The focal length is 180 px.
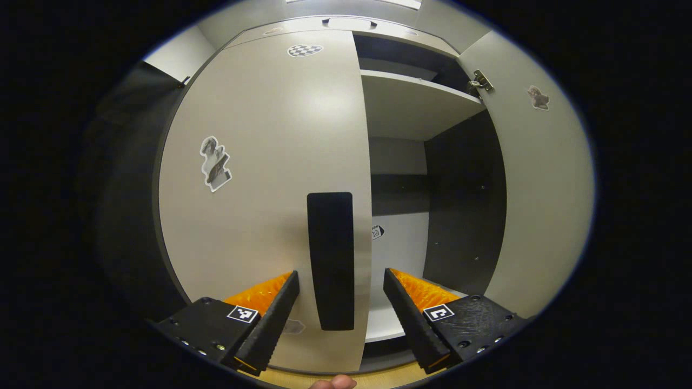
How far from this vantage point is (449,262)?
1.093 ft

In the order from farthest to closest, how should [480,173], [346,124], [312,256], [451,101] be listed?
[480,173] > [451,101] > [346,124] > [312,256]

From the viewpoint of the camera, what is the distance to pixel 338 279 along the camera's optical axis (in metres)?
0.11

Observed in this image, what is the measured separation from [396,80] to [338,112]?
4.22 inches

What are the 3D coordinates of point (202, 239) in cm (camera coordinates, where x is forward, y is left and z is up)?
(12.3, 14.1, -4.7)

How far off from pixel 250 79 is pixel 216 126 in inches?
2.97

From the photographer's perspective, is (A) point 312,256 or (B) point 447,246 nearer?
(A) point 312,256

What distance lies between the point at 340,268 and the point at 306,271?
0.04 metres

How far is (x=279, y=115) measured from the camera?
13.5 cm

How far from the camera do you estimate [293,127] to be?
0.14m

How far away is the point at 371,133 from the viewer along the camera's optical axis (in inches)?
15.08

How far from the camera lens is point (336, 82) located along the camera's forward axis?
0.462 feet

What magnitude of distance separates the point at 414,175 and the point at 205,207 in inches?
18.12

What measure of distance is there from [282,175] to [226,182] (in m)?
0.06

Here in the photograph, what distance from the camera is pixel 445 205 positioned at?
14.39 inches

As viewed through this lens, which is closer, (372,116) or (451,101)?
(451,101)

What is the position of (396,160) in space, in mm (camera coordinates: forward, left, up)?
(439, -137, 111)

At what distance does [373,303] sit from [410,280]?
0.879 feet

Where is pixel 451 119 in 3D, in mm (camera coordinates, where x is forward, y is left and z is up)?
(259, -207, 172)

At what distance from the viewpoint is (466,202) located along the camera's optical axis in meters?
0.29

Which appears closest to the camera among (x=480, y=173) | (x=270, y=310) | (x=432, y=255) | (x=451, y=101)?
(x=270, y=310)

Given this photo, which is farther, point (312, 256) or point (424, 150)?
point (424, 150)

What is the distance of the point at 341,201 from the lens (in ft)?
0.36
